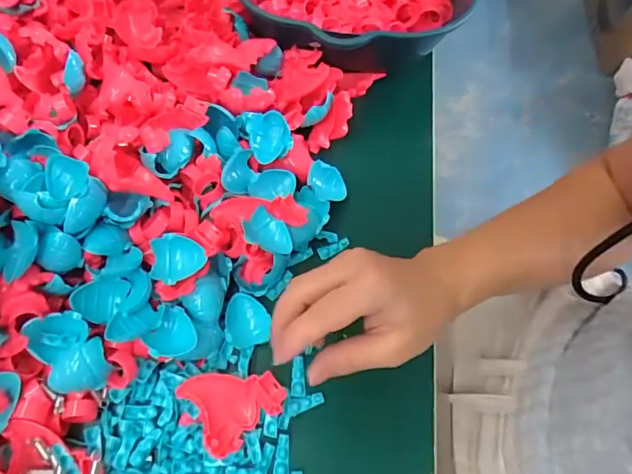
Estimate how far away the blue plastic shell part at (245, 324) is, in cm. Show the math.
Edge pixels: (244, 292), (244, 349)
Actual size: about 4.8 cm
Size in pixels = 349 - 292 = 57 px
Focal length: about 440 px
Depth = focal length * actual size / size in pixels = 440 * 4.8 / 57 = 37.1 cm
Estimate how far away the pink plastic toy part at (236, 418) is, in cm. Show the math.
Edge pixels: (201, 437), (286, 390)
Actual size: about 7.3 cm
Size in pixels = sqrt((286 - 201)^2 + (437 - 390)^2) = 97 px
Depth = focal length * actual size / size in pixels = 440 * 7.3 / 97 = 33.1 cm
